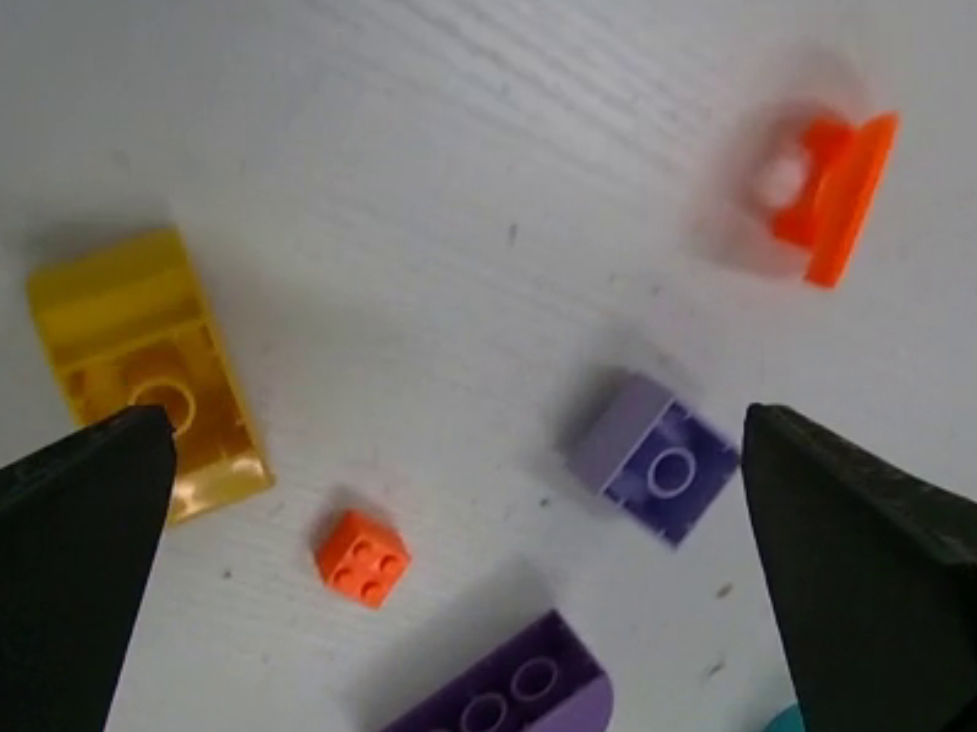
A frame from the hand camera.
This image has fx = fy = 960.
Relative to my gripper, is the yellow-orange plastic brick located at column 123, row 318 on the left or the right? left
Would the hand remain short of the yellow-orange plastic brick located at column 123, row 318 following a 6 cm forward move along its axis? No
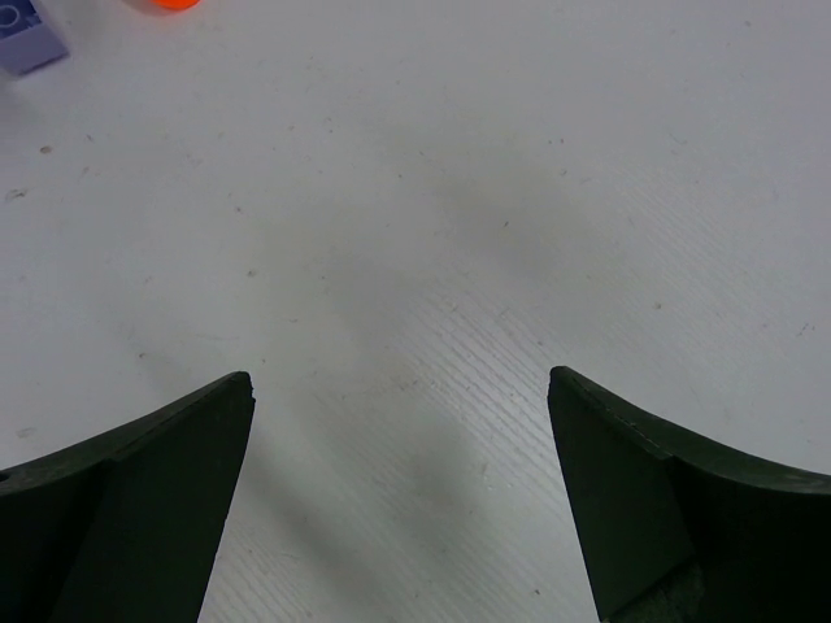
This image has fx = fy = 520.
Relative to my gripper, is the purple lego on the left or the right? left
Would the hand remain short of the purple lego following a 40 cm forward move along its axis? No
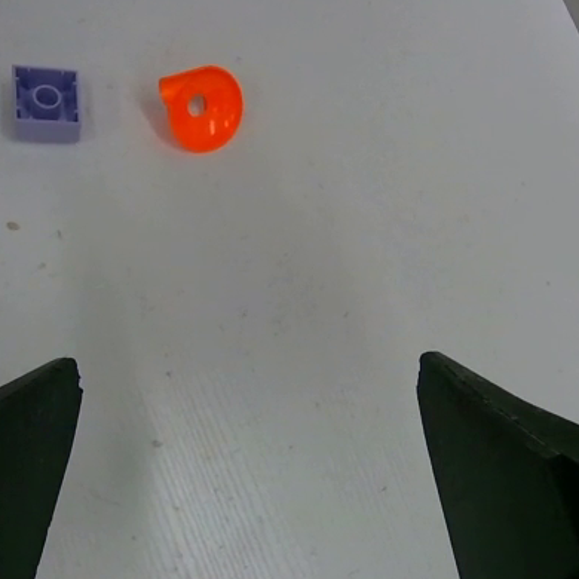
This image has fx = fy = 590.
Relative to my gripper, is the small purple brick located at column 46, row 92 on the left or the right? left
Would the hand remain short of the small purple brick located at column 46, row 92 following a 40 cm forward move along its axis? No
